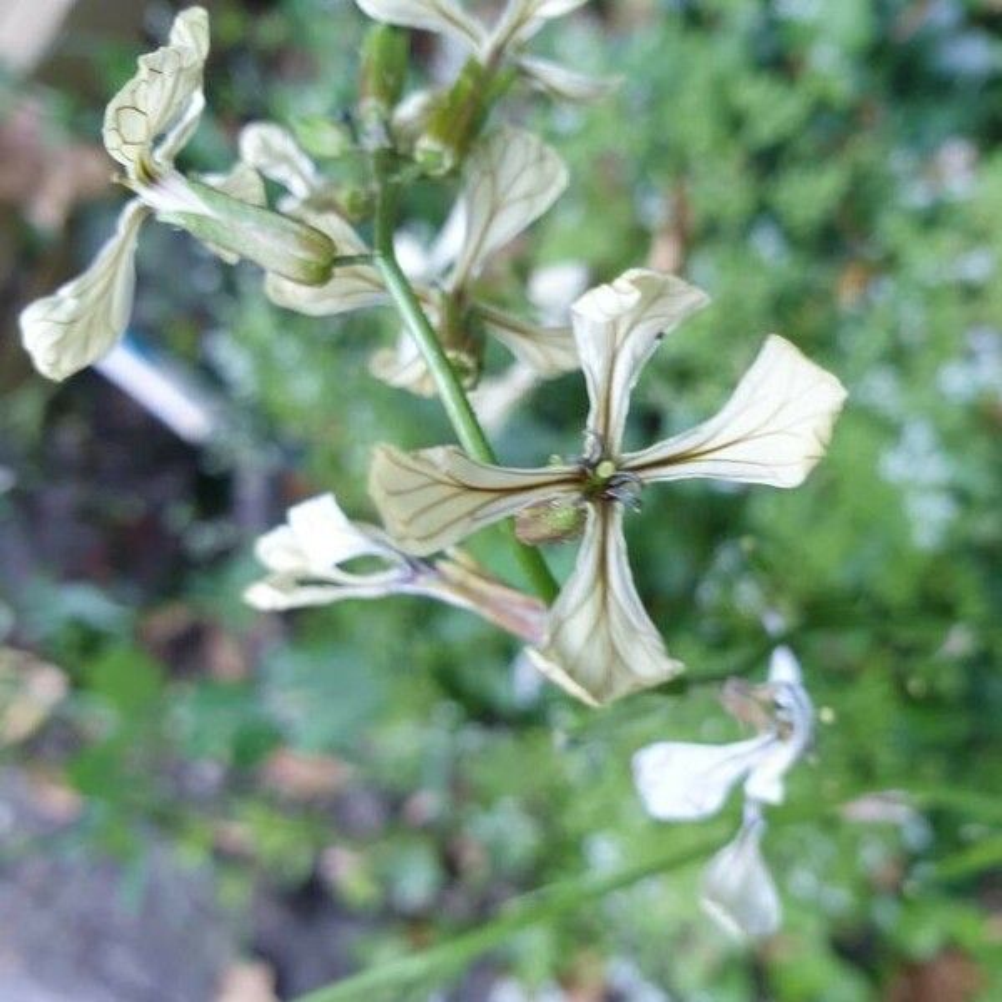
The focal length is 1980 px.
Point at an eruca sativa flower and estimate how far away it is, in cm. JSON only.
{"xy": [720, 774], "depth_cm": 13.5}
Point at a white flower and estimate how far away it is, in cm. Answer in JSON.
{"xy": [613, 476], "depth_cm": 12.0}
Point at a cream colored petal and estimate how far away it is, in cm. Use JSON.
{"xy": [757, 426], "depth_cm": 11.5}
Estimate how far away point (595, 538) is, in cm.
11.8
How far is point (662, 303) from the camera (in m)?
0.114
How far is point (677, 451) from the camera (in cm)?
12.0
